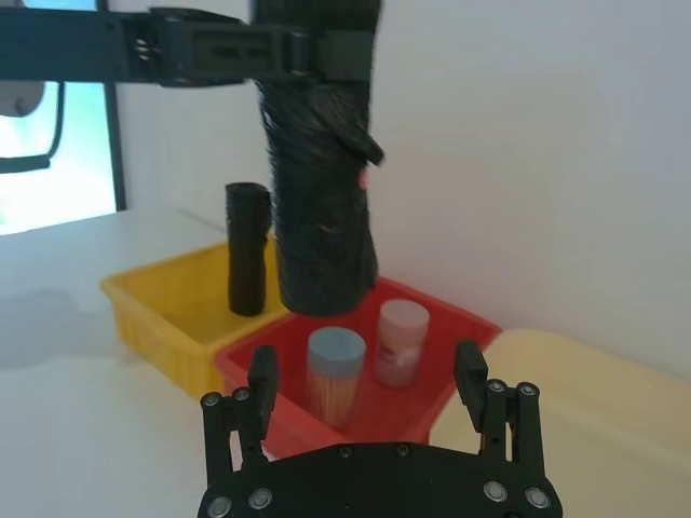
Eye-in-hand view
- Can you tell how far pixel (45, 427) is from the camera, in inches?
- 14.4in
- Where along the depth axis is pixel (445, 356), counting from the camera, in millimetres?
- 491mm
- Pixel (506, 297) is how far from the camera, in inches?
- 20.6in
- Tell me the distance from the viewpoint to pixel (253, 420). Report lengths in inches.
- 5.5in
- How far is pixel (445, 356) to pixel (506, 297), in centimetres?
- 11.1cm
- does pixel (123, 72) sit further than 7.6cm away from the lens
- yes
